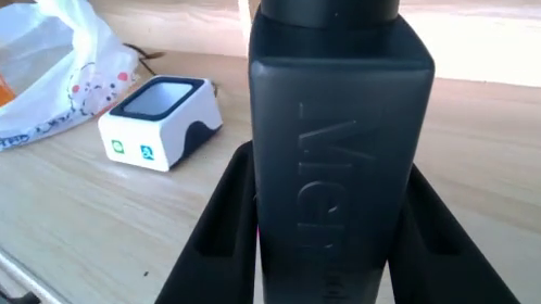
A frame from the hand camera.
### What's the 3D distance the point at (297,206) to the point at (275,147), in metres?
Roughly 0.017 metres.

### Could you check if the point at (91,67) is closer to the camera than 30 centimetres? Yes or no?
No.

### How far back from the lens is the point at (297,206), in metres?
Roughly 0.084 metres.

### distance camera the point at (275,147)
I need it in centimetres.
Roughly 7.5 centimetres.

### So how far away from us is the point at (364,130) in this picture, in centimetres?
Roughly 7.1 centimetres.

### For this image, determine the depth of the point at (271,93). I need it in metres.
Roughly 0.068 metres.

